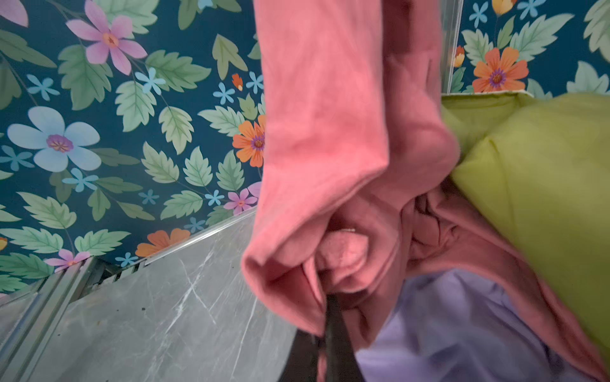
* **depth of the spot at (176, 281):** 30.1 cm
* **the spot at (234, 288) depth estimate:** 27.3 cm
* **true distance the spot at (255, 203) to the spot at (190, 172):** 13.4 cm
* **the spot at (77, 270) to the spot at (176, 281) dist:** 22.8 cm
